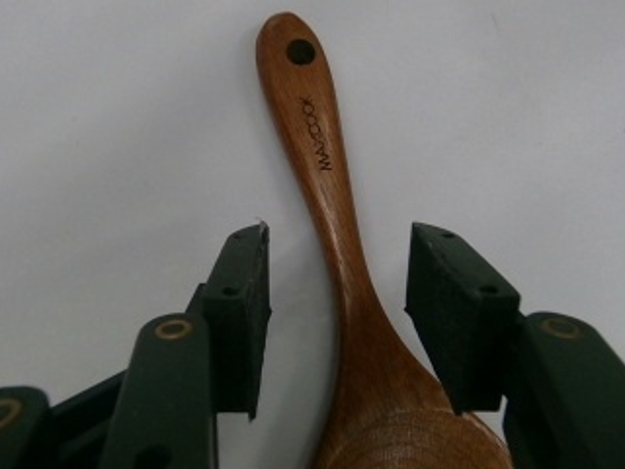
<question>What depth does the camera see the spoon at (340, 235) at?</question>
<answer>roughly 12.5 cm</answer>
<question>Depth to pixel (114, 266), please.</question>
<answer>roughly 12.6 cm</answer>
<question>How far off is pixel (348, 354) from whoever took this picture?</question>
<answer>roughly 12.0 cm</answer>
